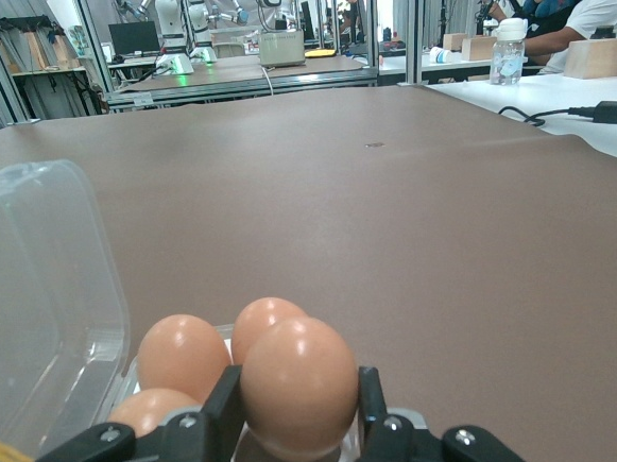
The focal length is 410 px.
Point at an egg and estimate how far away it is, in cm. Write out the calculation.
Pixel: (298, 372)
Edges: (241, 389), (357, 389)
Apparent span = 357 - 241 = 116 px
Real span ≈ 3.9 cm
Distance from the camera = focal length * real span / apparent span = 410 * 3.9 / 116 = 13.8 cm
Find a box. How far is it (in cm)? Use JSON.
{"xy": [57, 308], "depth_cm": 15.7}
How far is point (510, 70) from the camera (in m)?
1.181
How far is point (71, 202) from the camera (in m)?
0.157
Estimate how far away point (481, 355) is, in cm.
23.8
